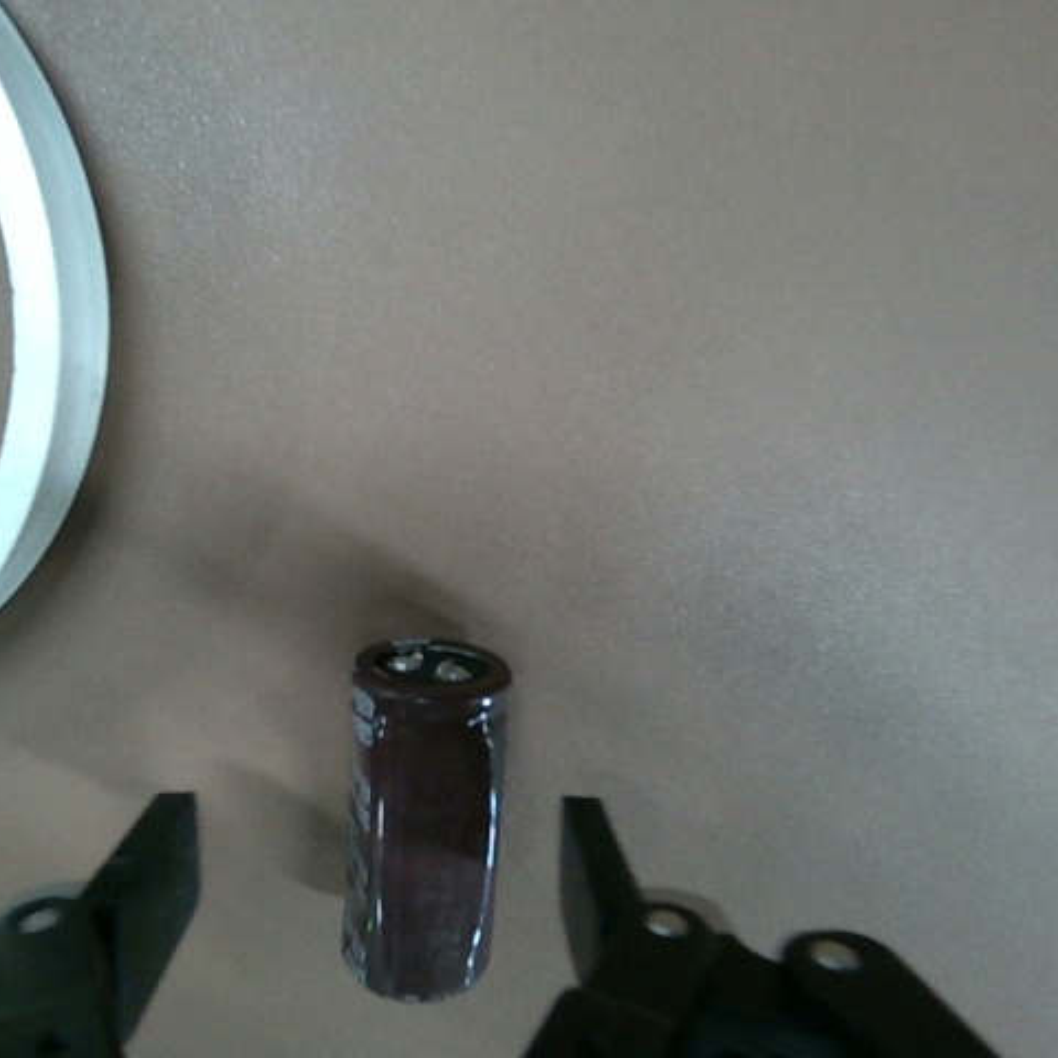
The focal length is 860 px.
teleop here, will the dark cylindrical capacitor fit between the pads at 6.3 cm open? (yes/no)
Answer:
yes
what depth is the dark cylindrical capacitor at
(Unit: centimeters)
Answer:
around 14.8 cm
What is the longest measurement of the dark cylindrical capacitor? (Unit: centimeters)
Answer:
around 6.6 cm
